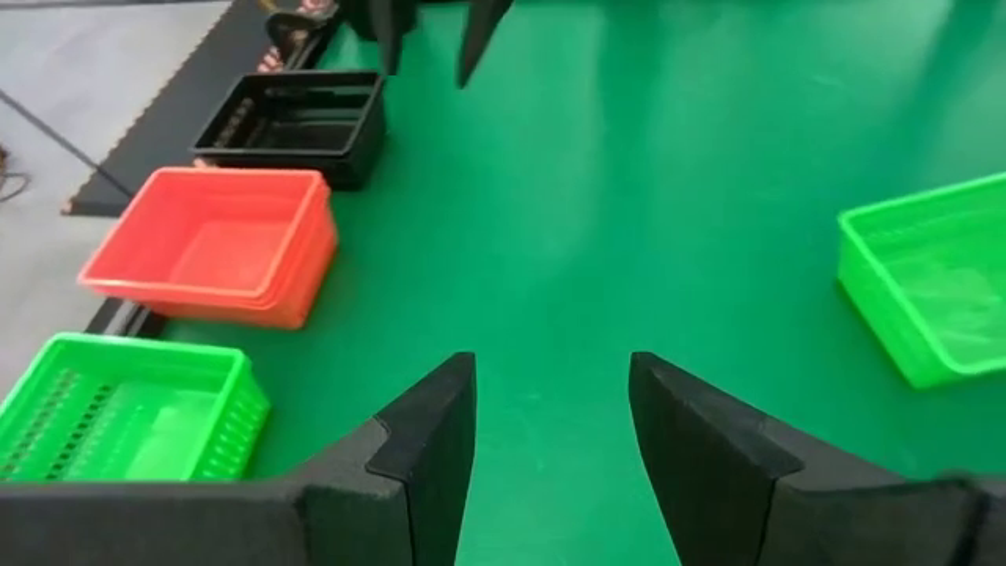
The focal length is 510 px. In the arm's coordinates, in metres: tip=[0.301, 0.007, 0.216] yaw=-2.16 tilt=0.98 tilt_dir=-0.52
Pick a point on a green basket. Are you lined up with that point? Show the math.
Green basket: pixel (128, 407)
Where the gripper would land if lowered vertically: (571, 549)
Error right in the image ≈ -0.313 m
Error up in the image ≈ 0.096 m
Image right, in the arm's axes = (cos(yaw), sin(yaw)) = (cos(-2.16), sin(-2.16)) = (-0.556, -0.831)
Image up, in the arm's axes = (-sin(yaw), cos(yaw)) = (0.831, -0.556)
Move = error right × image right + error up × image up = -0.313 × (-0.556, -0.831) + 0.096 × (0.831, -0.556) = (0.254, 0.207) m
Goal = tip + move = (0.301, 0.007) + (0.254, 0.207) = (0.555, 0.214) m
Distance to move = √(0.254² + 0.207²) = 0.328 m
Lined up (within 0.02 m)? 0.328 ≥ 0.02, so no
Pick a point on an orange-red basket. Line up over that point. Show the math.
Orange-red basket: pixel (214, 252)
Where the gripper would land if lowered vertically: (571, 549)
Error right in the image ≈ -0.295 m
Error up in the image ≈ 0.240 m
Image right, in the arm's axes = (cos(yaw), sin(yaw)) = (cos(-2.16), sin(-2.16)) = (-0.556, -0.831)
Image up, in the arm's axes = (-sin(yaw), cos(yaw)) = (0.831, -0.556)
Move = error right × image right + error up × image up = -0.295 × (-0.556, -0.831) + 0.240 × (0.831, -0.556) = (0.363, 0.112) m
Goal = tip + move = (0.301, 0.007) + (0.363, 0.112) = (0.664, 0.119) m
Distance to move = √(0.363² + 0.112²) = 0.380 m
Lined up to begin with (within 0.02 m)? 0.380 ≥ 0.02, so no
